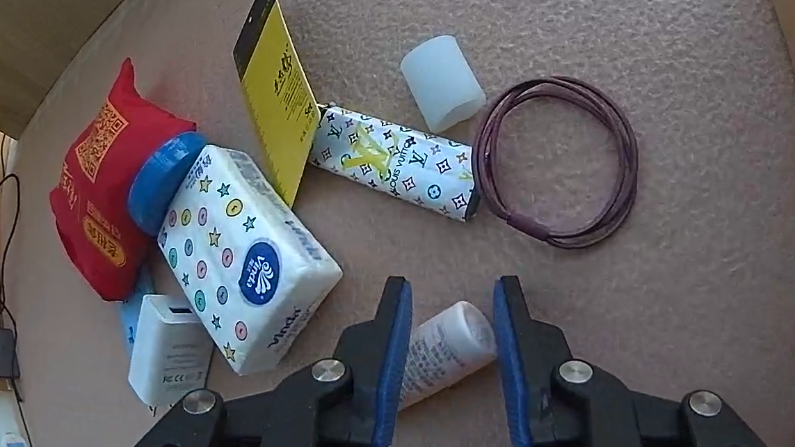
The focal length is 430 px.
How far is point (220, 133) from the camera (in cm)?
18.7
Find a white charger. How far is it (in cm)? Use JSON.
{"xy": [170, 350], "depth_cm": 14.1}
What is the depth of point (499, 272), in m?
0.13
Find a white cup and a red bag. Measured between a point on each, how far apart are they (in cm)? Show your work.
White cup: at (442, 83), depth ≈ 13.7 cm
Red bag: at (101, 198), depth ≈ 15.6 cm
Difference across the image ≈ 17.1 cm
Depth difference = 15.6 - 13.7 = 1.9 cm
Distance = sqrt(difference across the image^2 + depth difference^2) = sqrt(17.1^2 + 1.9^2) = 17.2 cm
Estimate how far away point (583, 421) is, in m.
0.07
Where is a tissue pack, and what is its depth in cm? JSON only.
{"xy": [246, 259], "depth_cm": 13.0}
